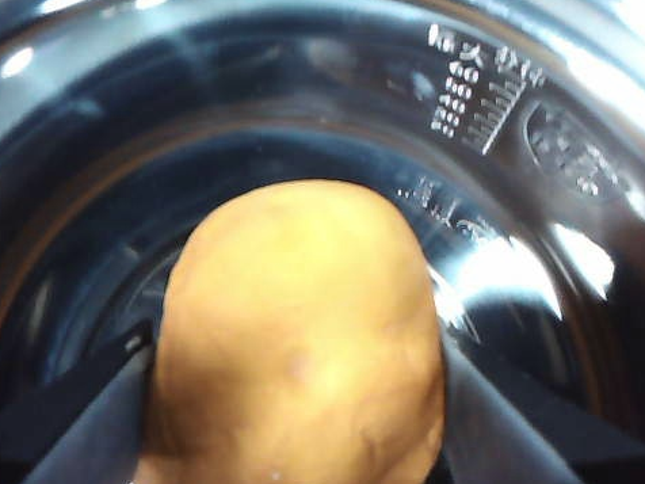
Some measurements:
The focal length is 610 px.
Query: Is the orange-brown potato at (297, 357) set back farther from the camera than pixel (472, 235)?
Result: no
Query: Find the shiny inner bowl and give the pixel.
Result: (527, 98)
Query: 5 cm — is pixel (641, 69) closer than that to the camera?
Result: no
